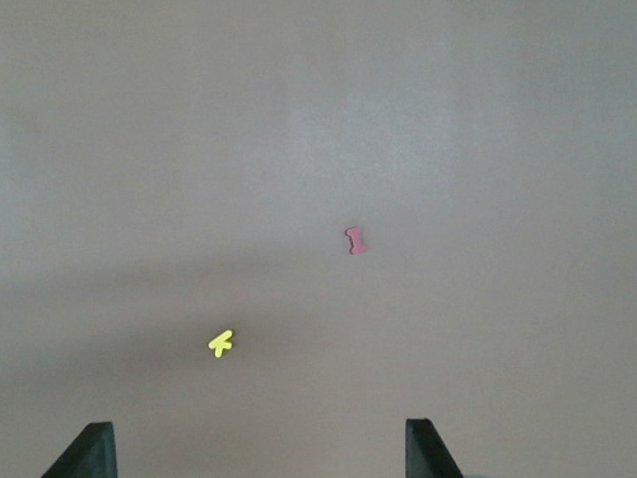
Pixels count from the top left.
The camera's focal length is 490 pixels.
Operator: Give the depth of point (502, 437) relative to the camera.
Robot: 64.2 centimeters.
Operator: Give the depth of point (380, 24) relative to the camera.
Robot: 58.9 centimeters.
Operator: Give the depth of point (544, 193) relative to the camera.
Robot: 61.7 centimeters.
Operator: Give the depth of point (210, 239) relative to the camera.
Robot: 60.0 centimeters.
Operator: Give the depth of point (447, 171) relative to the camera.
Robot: 60.9 centimeters.
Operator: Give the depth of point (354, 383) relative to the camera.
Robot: 62.5 centimeters.
